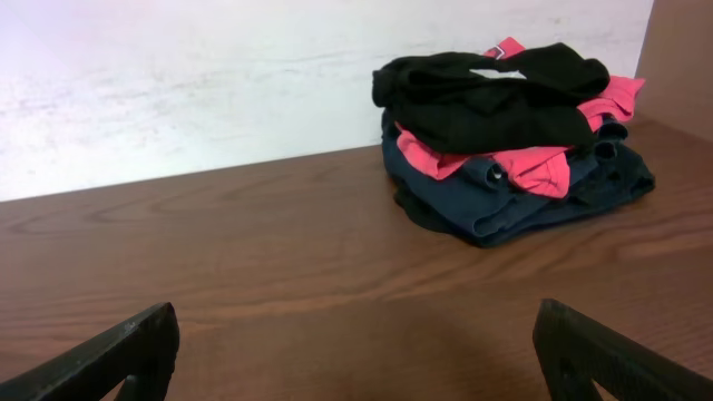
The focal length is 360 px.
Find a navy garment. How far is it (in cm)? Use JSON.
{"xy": [471, 206], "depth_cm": 34.6}
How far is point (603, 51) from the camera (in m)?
0.58
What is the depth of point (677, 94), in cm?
54.1
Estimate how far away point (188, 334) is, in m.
0.32
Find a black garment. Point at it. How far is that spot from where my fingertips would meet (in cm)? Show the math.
Where the fingertips would meet: at (352, 331), depth ≈ 9.5 cm
Black garment: at (471, 113), depth ≈ 34.0 cm
Forward = object depth - fingertip depth = 34.0 - 9.5 = 24.5 cm
Right of the fingertips ≈ 11.2 cm
Down from the fingertips ≈ -11.6 cm
Straight-line distance = √(forward² + right² + down²) = √(24.5² + 11.2² + (-11.6)²) = 29.3 cm
